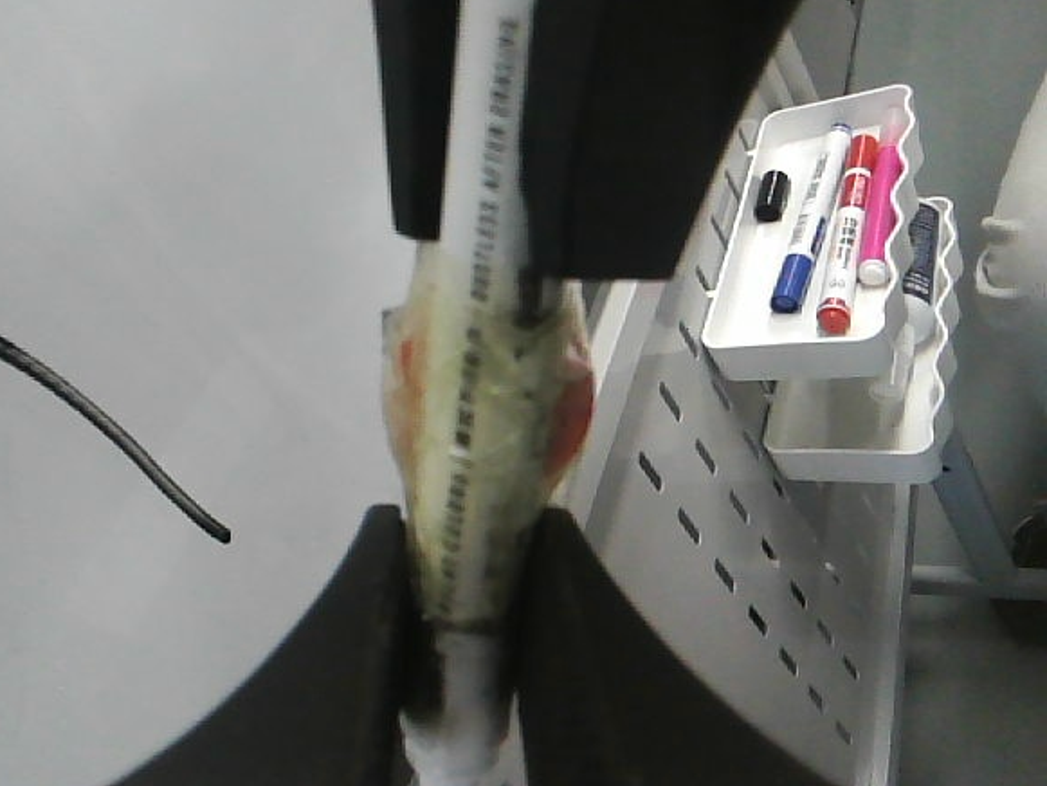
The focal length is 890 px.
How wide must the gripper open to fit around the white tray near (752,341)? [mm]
97

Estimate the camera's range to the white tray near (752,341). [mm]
448

